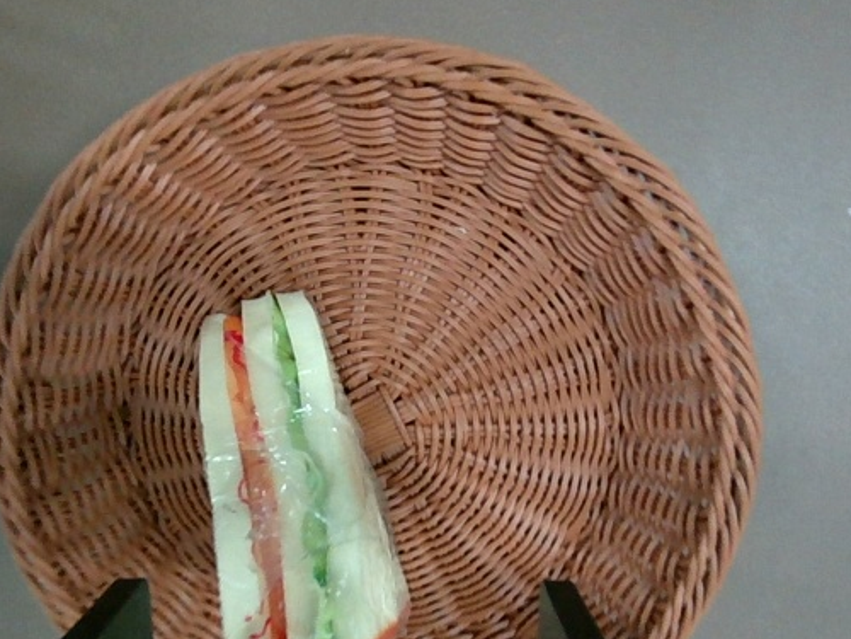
[request] Which way and how far, horizontally and vertically, to line the fingers up with the basket at <565, 302>? In millimetres, please. Count left and down as positive.
[reply] -82, -65
[request] What's the camera depth reading for the basket at <565, 302>? In millimetres, please.
[reply] 273
